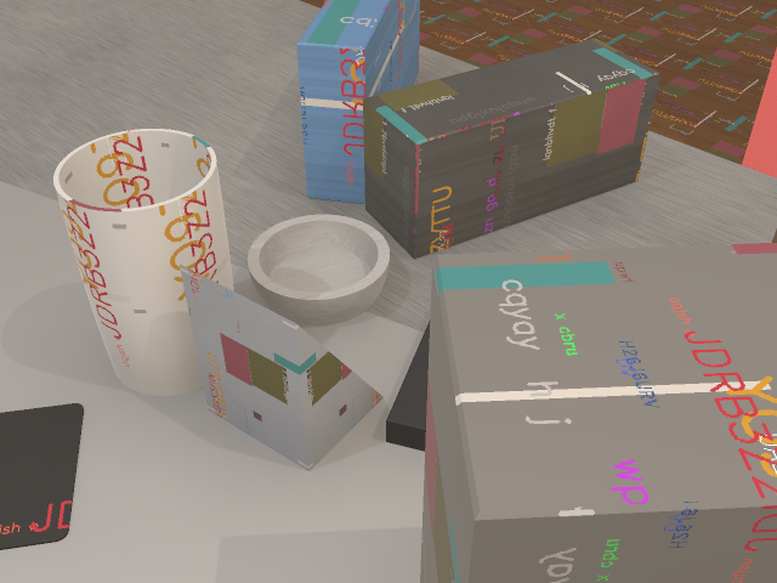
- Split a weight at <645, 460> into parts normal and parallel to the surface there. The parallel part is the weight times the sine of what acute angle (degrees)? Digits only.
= 0
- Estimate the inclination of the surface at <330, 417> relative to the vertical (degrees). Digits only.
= 0
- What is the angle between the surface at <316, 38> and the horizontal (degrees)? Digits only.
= 1
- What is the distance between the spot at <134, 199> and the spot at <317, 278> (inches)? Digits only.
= 3
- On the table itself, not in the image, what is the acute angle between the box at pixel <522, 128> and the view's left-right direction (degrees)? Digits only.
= 30
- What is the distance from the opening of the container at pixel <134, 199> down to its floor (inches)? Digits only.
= 3
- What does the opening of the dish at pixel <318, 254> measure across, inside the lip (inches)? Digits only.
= 2
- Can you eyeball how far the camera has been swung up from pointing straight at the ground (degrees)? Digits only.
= 51
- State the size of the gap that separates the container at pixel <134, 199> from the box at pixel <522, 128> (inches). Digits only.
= 3
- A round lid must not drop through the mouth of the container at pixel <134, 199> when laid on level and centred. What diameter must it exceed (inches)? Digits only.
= 2
